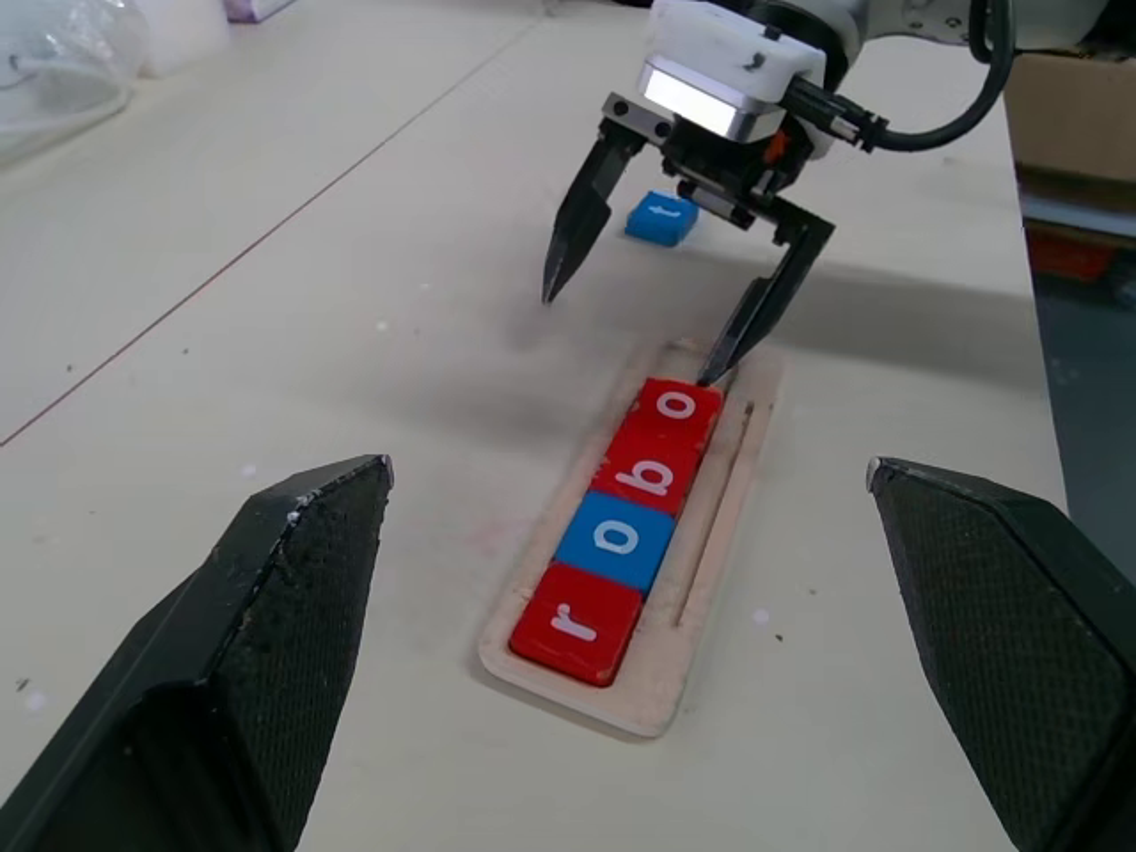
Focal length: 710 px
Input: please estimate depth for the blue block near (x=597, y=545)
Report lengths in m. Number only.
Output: 0.222
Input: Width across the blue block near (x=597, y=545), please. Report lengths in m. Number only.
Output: 0.031
